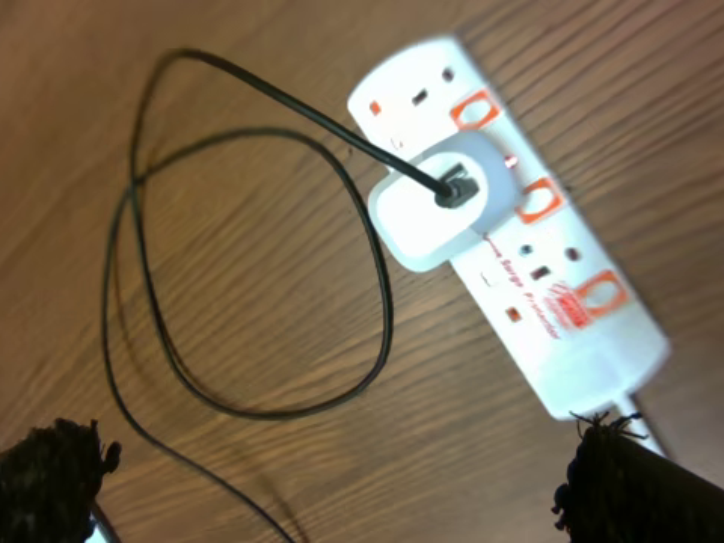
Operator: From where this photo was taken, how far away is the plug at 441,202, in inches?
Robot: About 8.0 inches.
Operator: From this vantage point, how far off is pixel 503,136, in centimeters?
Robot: About 24.7 centimeters.
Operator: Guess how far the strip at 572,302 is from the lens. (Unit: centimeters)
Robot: About 24.1 centimeters.
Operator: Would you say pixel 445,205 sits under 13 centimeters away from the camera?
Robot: No.
